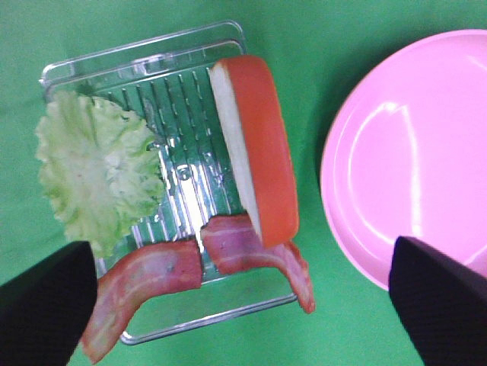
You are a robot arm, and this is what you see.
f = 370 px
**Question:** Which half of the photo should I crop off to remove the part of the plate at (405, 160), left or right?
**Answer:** right

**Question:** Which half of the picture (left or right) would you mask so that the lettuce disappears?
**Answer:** left

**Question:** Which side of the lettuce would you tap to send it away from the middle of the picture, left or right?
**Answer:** right

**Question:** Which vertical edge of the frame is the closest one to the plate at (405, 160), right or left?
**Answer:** right

